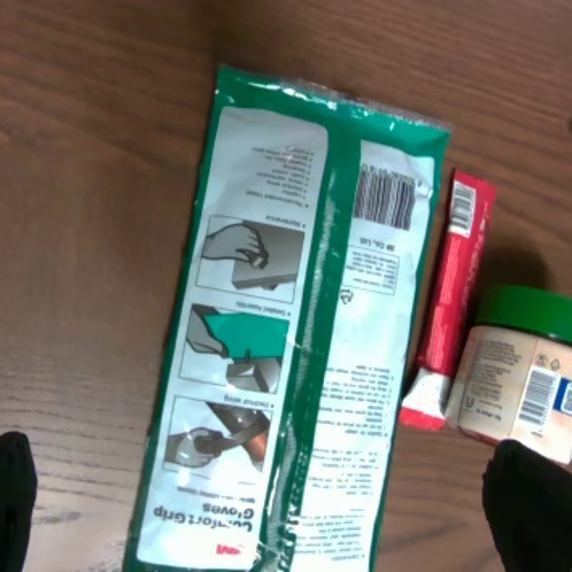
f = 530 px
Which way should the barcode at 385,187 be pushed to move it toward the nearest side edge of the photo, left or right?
right

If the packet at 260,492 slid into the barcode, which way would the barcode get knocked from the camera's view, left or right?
right

